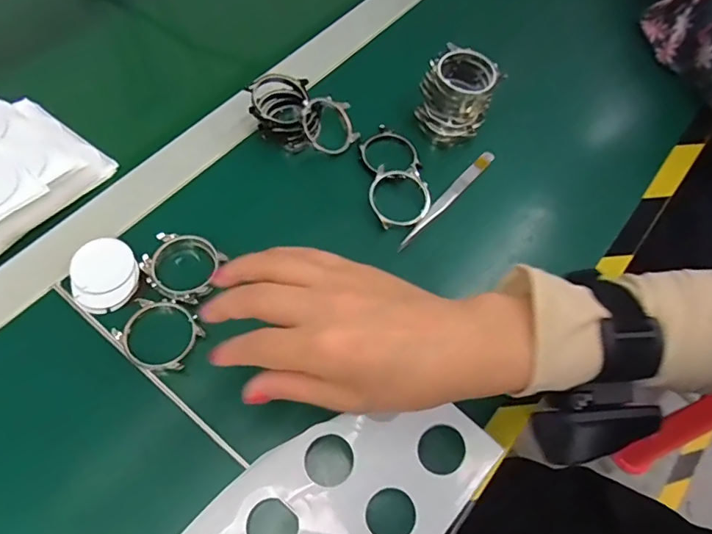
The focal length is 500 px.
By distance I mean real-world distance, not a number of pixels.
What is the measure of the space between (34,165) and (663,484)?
1194 millimetres

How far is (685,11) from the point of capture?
480mm

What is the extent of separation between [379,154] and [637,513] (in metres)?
0.386

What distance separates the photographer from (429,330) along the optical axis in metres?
0.236

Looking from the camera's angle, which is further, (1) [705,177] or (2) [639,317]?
(1) [705,177]

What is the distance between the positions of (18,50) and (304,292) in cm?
47.3

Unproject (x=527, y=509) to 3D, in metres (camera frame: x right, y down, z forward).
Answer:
(0.153, 0.217, 0.439)

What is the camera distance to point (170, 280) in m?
0.353

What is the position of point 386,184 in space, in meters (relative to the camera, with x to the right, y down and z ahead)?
(0.024, -0.065, 0.398)

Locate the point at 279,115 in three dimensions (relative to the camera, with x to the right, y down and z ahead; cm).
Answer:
(-6.5, -12.9, 42.8)

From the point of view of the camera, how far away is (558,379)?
24.0 centimetres

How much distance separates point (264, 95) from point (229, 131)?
0.134 feet

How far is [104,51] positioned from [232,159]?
0.249 metres

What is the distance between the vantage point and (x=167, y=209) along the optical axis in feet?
1.334

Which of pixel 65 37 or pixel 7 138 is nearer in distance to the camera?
pixel 7 138

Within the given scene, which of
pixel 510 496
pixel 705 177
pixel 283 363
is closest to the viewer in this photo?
pixel 283 363

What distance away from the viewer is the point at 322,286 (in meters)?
0.242

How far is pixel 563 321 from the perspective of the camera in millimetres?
242

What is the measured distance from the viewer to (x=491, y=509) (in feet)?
1.475

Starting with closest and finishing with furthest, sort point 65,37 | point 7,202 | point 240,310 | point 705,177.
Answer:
point 240,310 → point 7,202 → point 65,37 → point 705,177

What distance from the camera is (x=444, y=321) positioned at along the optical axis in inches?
9.51

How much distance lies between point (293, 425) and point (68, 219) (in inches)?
9.27

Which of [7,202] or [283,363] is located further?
[7,202]
